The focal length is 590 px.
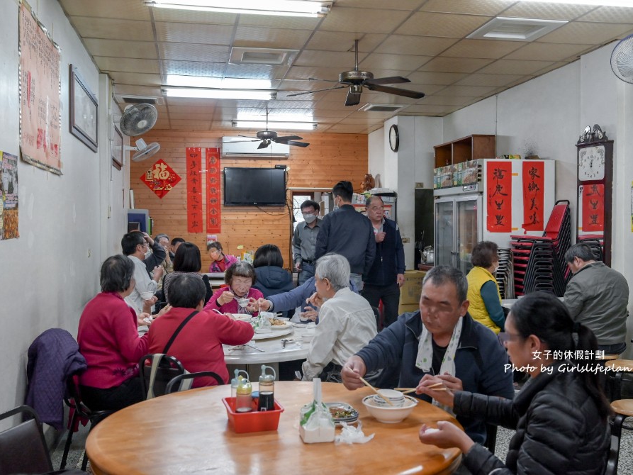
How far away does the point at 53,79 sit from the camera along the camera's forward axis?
430 centimetres

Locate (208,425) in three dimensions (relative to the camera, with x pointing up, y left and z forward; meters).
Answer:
(-0.70, 0.40, 2.21)

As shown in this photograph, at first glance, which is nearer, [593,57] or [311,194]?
[593,57]

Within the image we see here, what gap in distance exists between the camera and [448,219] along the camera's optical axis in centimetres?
843

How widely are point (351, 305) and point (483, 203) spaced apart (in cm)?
426

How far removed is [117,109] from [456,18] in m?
5.58

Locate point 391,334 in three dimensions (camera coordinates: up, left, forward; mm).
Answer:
(-455, -351, 2744)

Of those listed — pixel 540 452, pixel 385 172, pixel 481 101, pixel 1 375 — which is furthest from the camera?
pixel 385 172

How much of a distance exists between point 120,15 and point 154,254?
333 cm

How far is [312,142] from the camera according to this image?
11771mm

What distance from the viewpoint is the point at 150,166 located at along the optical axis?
1126 cm

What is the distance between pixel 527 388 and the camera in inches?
74.4

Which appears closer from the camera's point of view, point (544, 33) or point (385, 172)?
point (544, 33)

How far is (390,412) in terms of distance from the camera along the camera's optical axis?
7.16 feet

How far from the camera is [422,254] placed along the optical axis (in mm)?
9540

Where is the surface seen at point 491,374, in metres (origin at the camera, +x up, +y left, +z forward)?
(-0.58, -0.74, 2.48)

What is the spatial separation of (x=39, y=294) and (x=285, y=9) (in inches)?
115

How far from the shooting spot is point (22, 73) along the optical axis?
3.43 meters

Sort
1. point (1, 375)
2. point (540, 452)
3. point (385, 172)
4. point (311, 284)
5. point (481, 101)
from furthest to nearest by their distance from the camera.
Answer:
point (385, 172)
point (481, 101)
point (311, 284)
point (1, 375)
point (540, 452)

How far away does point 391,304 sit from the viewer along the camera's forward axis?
255 inches

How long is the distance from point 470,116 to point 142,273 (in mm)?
5557

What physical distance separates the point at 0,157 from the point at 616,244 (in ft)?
17.3

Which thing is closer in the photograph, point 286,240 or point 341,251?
point 341,251
